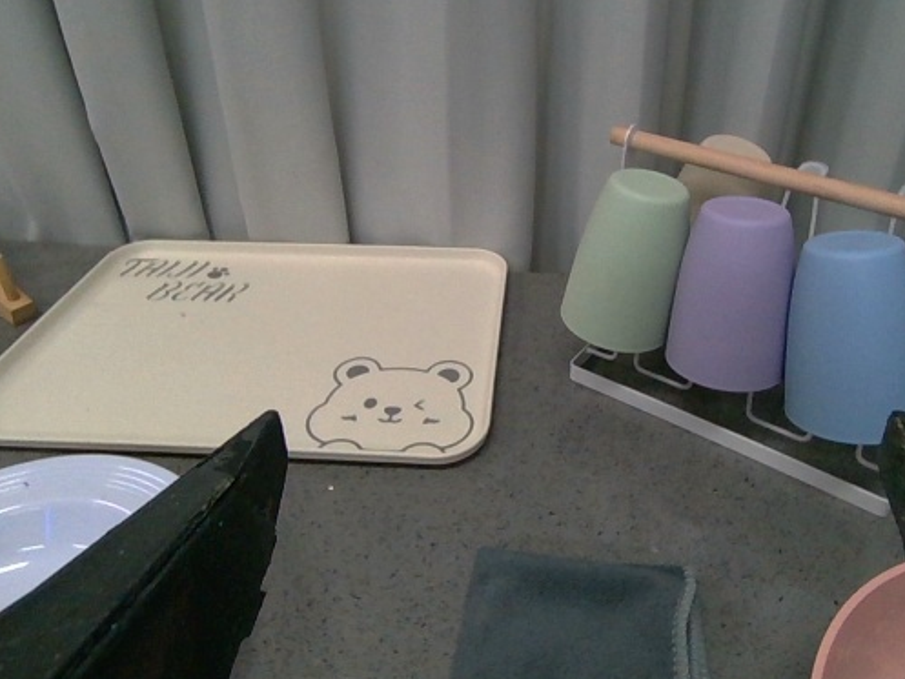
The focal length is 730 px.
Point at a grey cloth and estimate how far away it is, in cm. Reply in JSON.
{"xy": [572, 623], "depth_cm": 36.7}
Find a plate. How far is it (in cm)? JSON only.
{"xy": [15, 523], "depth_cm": 40.7}
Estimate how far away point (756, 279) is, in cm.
42.0
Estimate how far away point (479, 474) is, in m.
0.466
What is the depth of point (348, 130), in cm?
65.4
